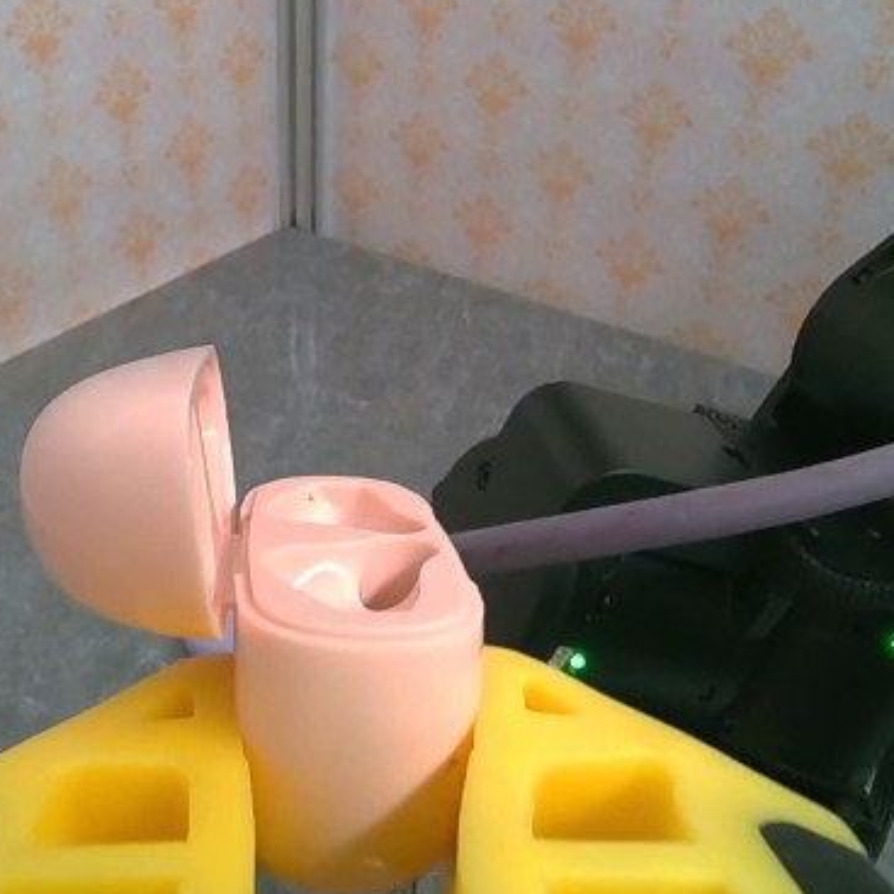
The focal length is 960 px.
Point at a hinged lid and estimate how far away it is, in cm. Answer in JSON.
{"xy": [127, 455], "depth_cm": 7.1}
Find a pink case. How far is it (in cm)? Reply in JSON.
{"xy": [392, 679], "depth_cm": 6.6}
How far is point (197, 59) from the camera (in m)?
0.82
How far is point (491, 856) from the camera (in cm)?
5.7
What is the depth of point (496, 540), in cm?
18.1
